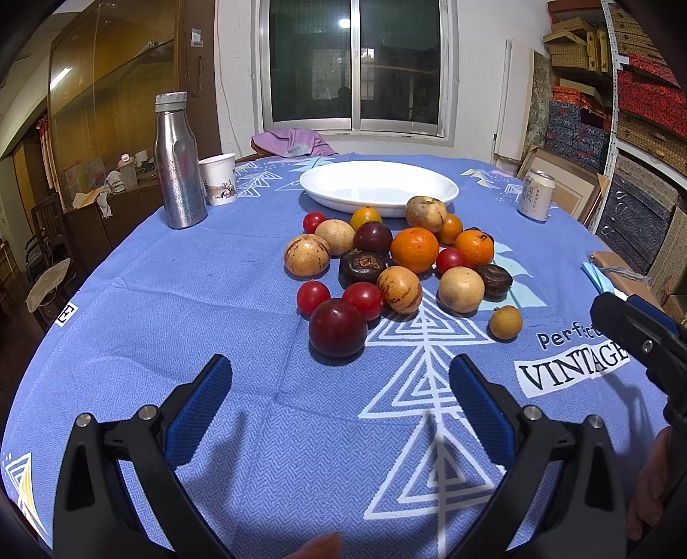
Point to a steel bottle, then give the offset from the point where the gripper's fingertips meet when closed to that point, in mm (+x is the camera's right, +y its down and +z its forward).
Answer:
(178, 161), offset (-230, -209, 168)

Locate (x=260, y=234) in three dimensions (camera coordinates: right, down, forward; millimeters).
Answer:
(-100, -62, 323)

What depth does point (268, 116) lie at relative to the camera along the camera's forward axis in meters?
1.346

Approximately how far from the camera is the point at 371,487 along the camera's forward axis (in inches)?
4.15

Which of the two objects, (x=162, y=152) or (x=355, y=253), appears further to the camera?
(x=162, y=152)

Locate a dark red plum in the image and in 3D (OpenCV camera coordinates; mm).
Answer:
(337, 327), at (-1, 27, 161)

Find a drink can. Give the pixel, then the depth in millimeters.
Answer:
(536, 194), 354 millimeters

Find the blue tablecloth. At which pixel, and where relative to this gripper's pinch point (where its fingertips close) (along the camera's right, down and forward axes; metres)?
[172,301], offset (-0.161, -0.017, 0.088)

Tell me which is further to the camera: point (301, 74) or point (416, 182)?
point (301, 74)

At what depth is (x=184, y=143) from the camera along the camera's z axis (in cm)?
29.4

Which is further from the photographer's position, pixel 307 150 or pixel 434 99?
pixel 434 99

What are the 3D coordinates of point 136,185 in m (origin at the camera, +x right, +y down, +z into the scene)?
(-0.984, -0.471, 0.935)

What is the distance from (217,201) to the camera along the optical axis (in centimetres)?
41.2

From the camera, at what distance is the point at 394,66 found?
1.148 meters

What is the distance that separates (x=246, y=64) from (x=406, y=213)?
149.0 centimetres

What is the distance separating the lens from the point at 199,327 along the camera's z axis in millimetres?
195

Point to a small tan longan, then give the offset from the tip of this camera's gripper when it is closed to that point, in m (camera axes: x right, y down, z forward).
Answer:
(506, 323), offset (0.130, -0.004, 0.044)

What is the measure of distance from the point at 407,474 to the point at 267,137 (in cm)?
132.6

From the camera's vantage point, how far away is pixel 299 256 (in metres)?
0.237

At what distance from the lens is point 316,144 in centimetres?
109.5

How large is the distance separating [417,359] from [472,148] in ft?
5.343

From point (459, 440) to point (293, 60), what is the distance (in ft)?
5.857

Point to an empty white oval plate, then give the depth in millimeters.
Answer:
(378, 185), 455 millimeters
